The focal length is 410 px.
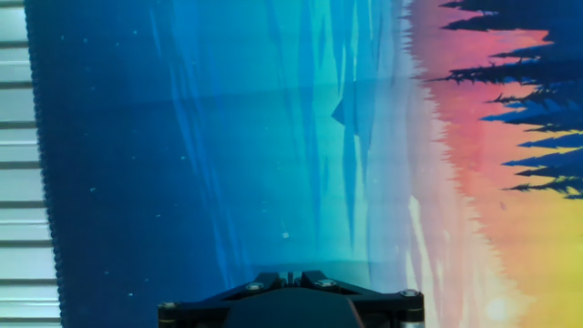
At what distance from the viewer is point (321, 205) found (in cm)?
40.8

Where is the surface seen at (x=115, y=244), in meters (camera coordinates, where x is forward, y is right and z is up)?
(0.416, -0.181, -0.075)

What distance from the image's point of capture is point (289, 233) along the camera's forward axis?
0.410 meters

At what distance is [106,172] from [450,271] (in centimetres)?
35.5

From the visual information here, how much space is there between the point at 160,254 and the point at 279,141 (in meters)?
0.165

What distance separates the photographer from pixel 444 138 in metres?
0.401

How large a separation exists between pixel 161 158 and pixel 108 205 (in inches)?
2.84

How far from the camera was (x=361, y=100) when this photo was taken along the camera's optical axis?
401 mm

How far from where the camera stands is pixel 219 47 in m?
0.404

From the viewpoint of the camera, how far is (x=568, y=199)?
1.311 feet

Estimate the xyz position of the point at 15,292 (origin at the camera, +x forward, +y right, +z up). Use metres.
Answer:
(0.424, -0.288, -0.127)

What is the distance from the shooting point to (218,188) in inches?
16.13

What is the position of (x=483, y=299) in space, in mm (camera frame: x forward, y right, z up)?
(406, 185, -127)

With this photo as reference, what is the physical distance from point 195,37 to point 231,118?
8.6 cm

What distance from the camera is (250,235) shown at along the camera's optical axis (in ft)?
1.348

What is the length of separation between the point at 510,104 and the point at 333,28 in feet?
0.606

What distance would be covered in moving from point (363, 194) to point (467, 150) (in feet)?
0.359

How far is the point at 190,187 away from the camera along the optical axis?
0.411 meters
